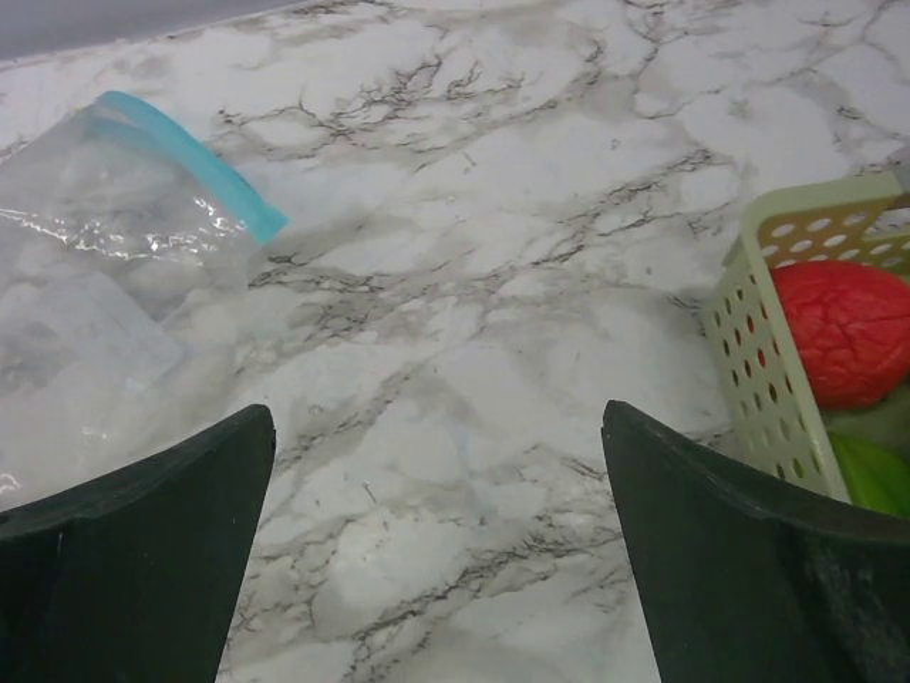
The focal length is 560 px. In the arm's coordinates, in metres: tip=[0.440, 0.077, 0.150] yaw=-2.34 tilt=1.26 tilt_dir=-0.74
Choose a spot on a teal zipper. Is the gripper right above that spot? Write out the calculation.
Teal zipper: pixel (263, 221)
Going straight down, the gripper lands at: (475, 488)
Offset right in the image ≈ -0.082 m
Offset up in the image ≈ 0.104 m
Image right, in the arm's axes = (cos(yaw), sin(yaw)) = (cos(-2.34), sin(-2.34)) = (-0.696, -0.718)
Image up, in the arm's axes = (-sin(yaw), cos(yaw)) = (0.718, -0.696)
Move = offset right × image right + offset up × image up = -0.082 × (-0.696, -0.718) + 0.104 × (0.718, -0.696) = (0.132, -0.014) m
Target = tip + move = (0.440, 0.077) + (0.132, -0.014) = (0.572, 0.063) m
Length of the move = √(0.132² + (-0.014)²) = 0.133 m
Lined up (within 0.02 m)? 0.133 ≥ 0.02, so no
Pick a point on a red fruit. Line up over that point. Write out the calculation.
Red fruit: pixel (848, 309)
Going straight down, the gripper lands at: (475, 488)
Offset right in the image ≈ 0.154 m
Offset up in the image ≈ 0.056 m
Image right, in the arm's axes = (cos(yaw), sin(yaw)) = (cos(-2.34), sin(-2.34)) = (-0.696, -0.718)
Image up, in the arm's axes = (-sin(yaw), cos(yaw)) = (0.718, -0.696)
Move = offset right × image right + offset up × image up = 0.154 × (-0.696, -0.718) + 0.056 × (0.718, -0.696) = (-0.067, -0.150) m
Target = tip + move = (0.440, 0.077) + (-0.067, -0.150) = (0.373, -0.073) m
Length of the move = √((-0.067)² + (-0.150)²) = 0.164 m
Already lined up (within 0.02 m)? 0.164 ≥ 0.02, so no
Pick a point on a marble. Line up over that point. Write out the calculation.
Marble: pixel (514, 184)
Going straight down, the gripper lands at: (475, 488)
Offset right in the image ≈ 0.028 m
Offset up in the image ≈ 0.173 m
Image right, in the arm's axes = (cos(yaw), sin(yaw)) = (cos(-2.34), sin(-2.34)) = (-0.696, -0.718)
Image up, in the arm's axes = (-sin(yaw), cos(yaw)) = (0.718, -0.696)
Move = offset right × image right + offset up × image up = 0.028 × (-0.696, -0.718) + 0.173 × (0.718, -0.696) = (0.105, -0.141) m
Target = tip + move = (0.440, 0.077) + (0.105, -0.141) = (0.545, -0.064) m
Length of the move = √(0.105² + (-0.141)²) = 0.176 m
Already lined up (within 0.02 m)? 0.176 ≥ 0.02, so no
